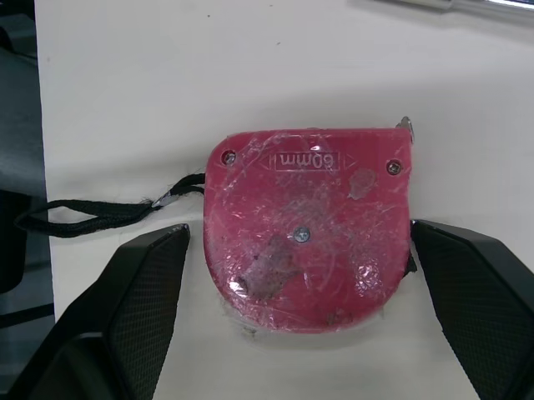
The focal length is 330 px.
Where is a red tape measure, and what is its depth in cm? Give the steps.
Position in the image: (309, 225)
Opposite edges: (204, 230), (410, 230)
Size in pixels = 410 - 204 = 206 px
Real size: about 5.6 cm
Depth = focal length * real size / size in pixels = 330 * 5.6 / 206 = 9.0 cm
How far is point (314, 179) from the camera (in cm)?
8.7
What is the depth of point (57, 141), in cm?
12.1
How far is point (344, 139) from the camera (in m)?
0.088
